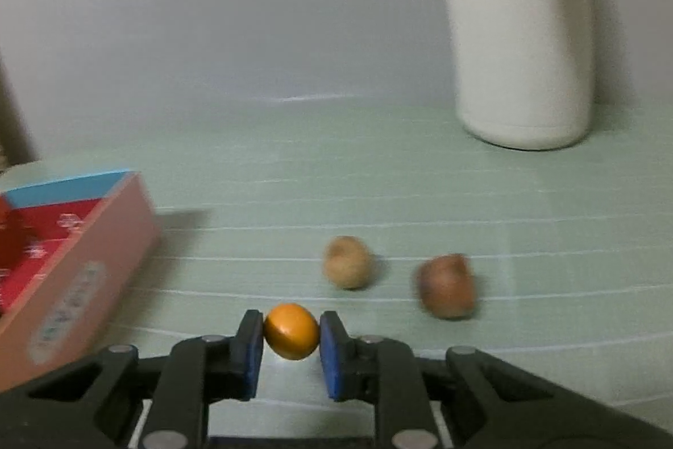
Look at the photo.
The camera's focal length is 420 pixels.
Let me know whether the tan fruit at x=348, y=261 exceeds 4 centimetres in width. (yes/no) no
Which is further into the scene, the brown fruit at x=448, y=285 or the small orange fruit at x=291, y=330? brown fruit
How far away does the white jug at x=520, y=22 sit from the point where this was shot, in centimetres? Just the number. 25.2
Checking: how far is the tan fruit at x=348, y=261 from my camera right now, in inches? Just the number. 8.4
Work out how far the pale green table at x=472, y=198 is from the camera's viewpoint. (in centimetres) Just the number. 27.2
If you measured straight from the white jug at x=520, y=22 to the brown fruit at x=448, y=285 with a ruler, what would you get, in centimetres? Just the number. 21.3
